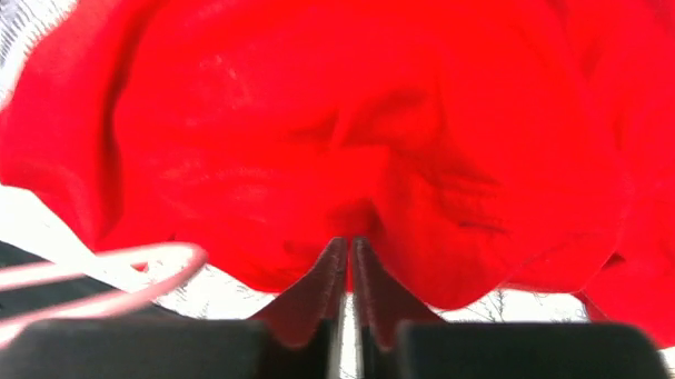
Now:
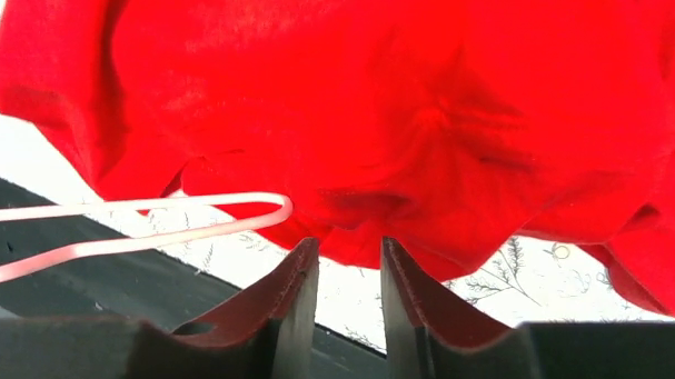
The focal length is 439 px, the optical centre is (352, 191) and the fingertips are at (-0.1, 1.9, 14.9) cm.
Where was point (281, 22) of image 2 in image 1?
[273, 98]
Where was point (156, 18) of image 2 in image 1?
[155, 96]
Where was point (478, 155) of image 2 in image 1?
[458, 220]
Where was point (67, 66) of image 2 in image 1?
[70, 141]
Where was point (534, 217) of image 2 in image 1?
[513, 273]
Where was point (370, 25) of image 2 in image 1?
[355, 102]
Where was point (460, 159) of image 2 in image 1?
[443, 221]
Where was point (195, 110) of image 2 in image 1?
[190, 177]
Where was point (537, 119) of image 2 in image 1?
[510, 188]
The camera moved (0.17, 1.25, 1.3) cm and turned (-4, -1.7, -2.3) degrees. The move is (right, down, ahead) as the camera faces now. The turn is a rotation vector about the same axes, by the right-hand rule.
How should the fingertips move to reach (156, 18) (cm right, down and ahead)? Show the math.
Match in image 1: (155, 96)
Lens distortion: small
Without the rotation = (155, 96) rotated by (4, 1.7, 2.3) degrees = (172, 57)
Disparity in y = 57 - 18 = 39 px
Pixels from centre = 57 - 191 = -134 px
Depth = (focal length * move down - pixels from centre * move ahead) / disparity = (439 * 1.25 - (-134) * 1.3) / 39 = (548.75 - (-174.2)) / 39 = 722.95 / 39 = 18.5 cm
Right of the camera ≈ -8.4 cm
Down from the camera ≈ -7.4 cm
From the fingertips = (right, down, depth) - fingertips = (-8.4, -7.4, 18.5) - (-0.1, 1.9, 14.9) = (-8.3, -9.3, 3.6) cm
Would closing now pinch that exact spot? no
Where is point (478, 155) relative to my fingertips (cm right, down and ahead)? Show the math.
Match in image 1: (458, 220)
Lens distortion: small
Without the rotation = (458, 220) rotated by (4, 1.7, 2.3) degrees = (471, 194)
Disparity in y = 194 - 155 = 39 px
Pixels from centre = 194 - 191 = 3 px
Depth = (focal length * move down - pixels from centre * move ahead) / disparity = (439 * 1.25 - 3 * 1.3) / 39 = (548.75 - 3.9) / 39 = 544.85 / 39 = 14.0 cm
Right of the camera = (x - centre x) * depth / focal length = (478 - 352) * 14.0 / 439 = 4.0 cm
Down from the camera = (y - centre y) * depth / focal length = (155 - 191) * 14.0 / 439 = -1.1 cm
From the fingertips = (right, down, depth) - fingertips = (4.0, -1.1, 14.0) - (-0.1, 1.9, 14.9) = (4.1, -3.0, -0.9) cm
Would closing now pinch that exact spot? no
